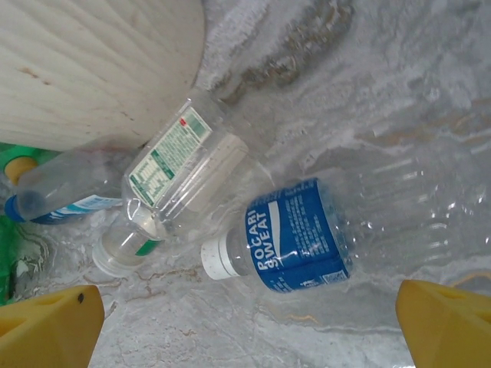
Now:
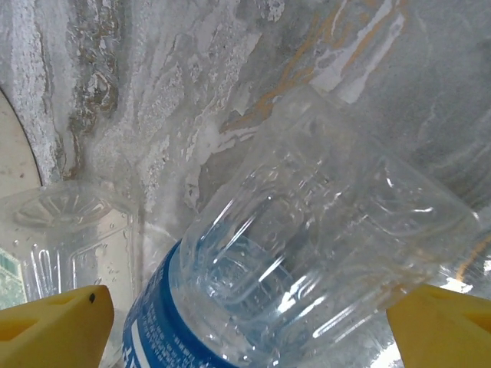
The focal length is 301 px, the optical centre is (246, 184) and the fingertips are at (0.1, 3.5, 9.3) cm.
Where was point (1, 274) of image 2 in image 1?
[184, 131]
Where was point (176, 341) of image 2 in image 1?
[314, 218]
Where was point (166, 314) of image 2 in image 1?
[317, 201]
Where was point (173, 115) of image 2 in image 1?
[329, 111]
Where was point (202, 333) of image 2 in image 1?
[331, 220]
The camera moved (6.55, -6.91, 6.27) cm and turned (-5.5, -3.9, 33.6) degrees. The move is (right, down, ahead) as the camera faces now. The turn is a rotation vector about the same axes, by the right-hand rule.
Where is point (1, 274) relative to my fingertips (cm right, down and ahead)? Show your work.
Same point in image 1: (184, 131)
Lens distortion: small
Corrected for the turn = (184, 131) rotated by (5.5, 3.9, -33.6) degrees = (176, 141)
Shift in x = 176 - 1 = 175 px
Pixels from centre = 176 - 246 = -70 px
Depth = (focal length · move right - pixels from centre · move ahead) / shift = (301 · 6.55 - (-70) · 6.27) / 175 = (1971.55 - (-438.9)) / 175 = 2410.45 / 175 = 13.8 cm
Right of the camera ≈ -11.4 cm
Down from the camera ≈ 4.2 cm
Offset = (right, down, depth) - fingertips = (-11.4, 4.2, 13.8) - (0.1, 3.5, 9.3) = (-11.5, 0.7, 4.5) cm
Between the fingers? no
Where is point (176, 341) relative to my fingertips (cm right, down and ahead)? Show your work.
Same point in image 1: (314, 218)
Lens distortion: small
Corrected for the turn = (314, 218) rotated by (5.5, 3.9, -33.6) degrees = (334, 141)
Shift in y = 141 - 341 = -200 px
Pixels from centre = 141 - 184 = -43 px
Depth = (focal length · move down - pixels from centre · move ahead) / shift = (301 · (-6.91) - (-43) · 6.27) / (-200) = (-2079.91 - (-269.61)) / (-200) = -1810.3 / (-200) = 9.1 cm
Right of the camera = (x - centre x) · depth / focal length = (176 - 246) · 9.1 / 301 = -2.1 cm
Down from the camera = (y - centre y) · depth / focal length = (341 - 184) · 9.1 / 301 = 4.7 cm
Offset = (right, down, depth) - fingertips = (-2.1, 4.7, 9.1) - (0.1, 3.5, 9.3) = (-2.2, 1.2, -0.2) cm
Between the fingers? maybe
